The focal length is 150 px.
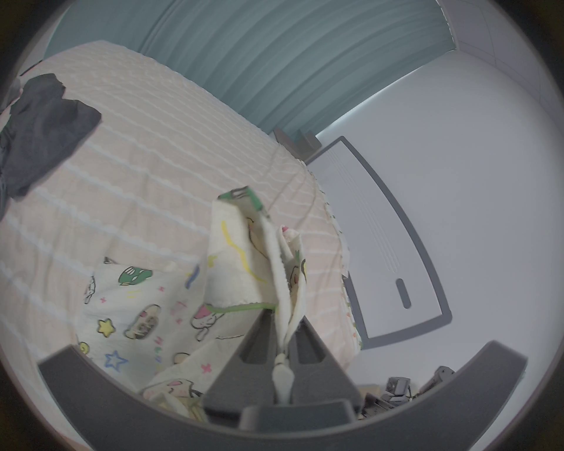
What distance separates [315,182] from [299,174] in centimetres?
14.6

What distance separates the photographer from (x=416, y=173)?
69.1 cm

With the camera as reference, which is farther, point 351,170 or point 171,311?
point 351,170

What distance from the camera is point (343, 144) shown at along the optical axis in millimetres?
1138

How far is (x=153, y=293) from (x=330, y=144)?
148.4 cm

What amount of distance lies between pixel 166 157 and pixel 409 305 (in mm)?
1096

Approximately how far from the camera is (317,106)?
47.63 inches

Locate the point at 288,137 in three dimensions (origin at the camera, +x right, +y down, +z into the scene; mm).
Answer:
(73, -911, 1449)

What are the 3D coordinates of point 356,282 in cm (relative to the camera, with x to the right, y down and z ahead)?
(41.4, 31.4, 76.4)

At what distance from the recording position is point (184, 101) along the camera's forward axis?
0.494 m

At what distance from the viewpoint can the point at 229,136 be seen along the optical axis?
2.055ft

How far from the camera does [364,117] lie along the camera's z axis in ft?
3.525

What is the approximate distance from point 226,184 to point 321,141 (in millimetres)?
1252

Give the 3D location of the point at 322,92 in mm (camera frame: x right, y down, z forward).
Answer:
(378, -1207, 1083)

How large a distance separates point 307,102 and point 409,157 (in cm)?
101.0

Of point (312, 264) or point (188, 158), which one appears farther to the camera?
point (312, 264)

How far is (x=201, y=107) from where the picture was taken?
57.2 cm

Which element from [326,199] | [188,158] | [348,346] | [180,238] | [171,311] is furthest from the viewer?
[326,199]

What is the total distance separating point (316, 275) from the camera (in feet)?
1.758

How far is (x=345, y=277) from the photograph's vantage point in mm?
787

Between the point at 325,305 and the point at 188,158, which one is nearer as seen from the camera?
the point at 188,158

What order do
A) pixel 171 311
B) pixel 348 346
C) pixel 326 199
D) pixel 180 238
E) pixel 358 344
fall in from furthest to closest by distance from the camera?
pixel 326 199, pixel 358 344, pixel 348 346, pixel 180 238, pixel 171 311

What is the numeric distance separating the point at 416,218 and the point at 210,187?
949mm
